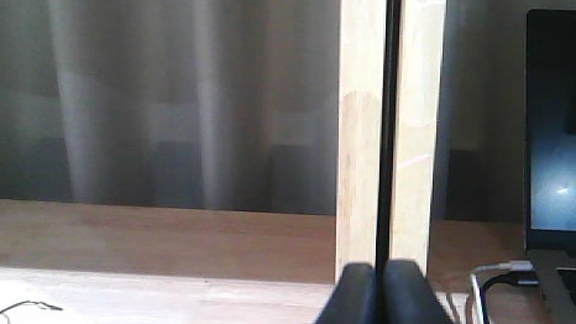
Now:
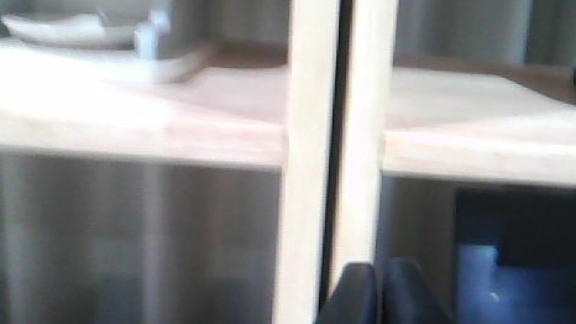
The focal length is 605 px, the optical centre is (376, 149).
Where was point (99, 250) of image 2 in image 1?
[154, 109]
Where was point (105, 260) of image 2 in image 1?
[161, 120]
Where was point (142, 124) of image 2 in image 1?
out of view
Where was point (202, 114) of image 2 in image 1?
out of view
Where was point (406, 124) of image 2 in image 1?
out of view
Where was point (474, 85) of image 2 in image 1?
out of view
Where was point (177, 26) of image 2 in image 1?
out of view
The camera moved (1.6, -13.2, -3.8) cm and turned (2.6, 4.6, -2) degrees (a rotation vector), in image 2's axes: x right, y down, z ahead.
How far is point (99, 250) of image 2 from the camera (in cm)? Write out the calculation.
In image 1: (154, 109)
Lens distortion: small
Without the rotation = (154, 109) rotated by (-2.6, -4.6, 2) degrees = (99, 127)
Disparity in y = 127 - 250 = -123 px
Pixels from centre = 127 - 149 = -22 px
Depth = (focal length * move down - pixels from centre * move ahead) / disparity = (605 * (-13.2) - (-22) * (-3.8)) / (-123) = (-7986 - 83.6) / (-123) = -8069.6 / (-123) = 65.6 cm
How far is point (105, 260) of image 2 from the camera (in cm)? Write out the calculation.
In image 1: (161, 120)
Lens distortion: small
Without the rotation = (161, 120) rotated by (-2.6, -4.6, 2) degrees = (106, 138)
Disparity in y = 138 - 260 = -122 px
Pixels from centre = 138 - 149 = -11 px
Depth = (focal length * move down - pixels from centre * move ahead) / disparity = (605 * (-13.2) - (-11) * (-3.8)) / (-122) = (-7986 - 41.8) / (-122) = -8027.8 / (-122) = 65.8 cm
